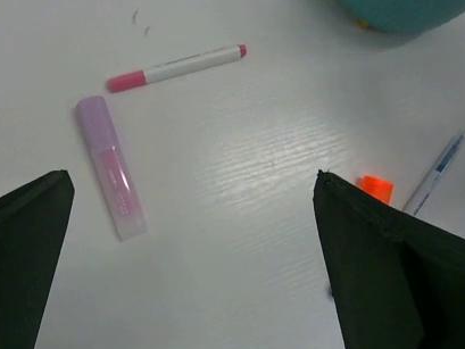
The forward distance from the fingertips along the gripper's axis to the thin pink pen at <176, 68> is 20 centimetres.
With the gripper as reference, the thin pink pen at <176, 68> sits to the left.
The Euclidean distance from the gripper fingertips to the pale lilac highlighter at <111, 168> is 22 centimetres.
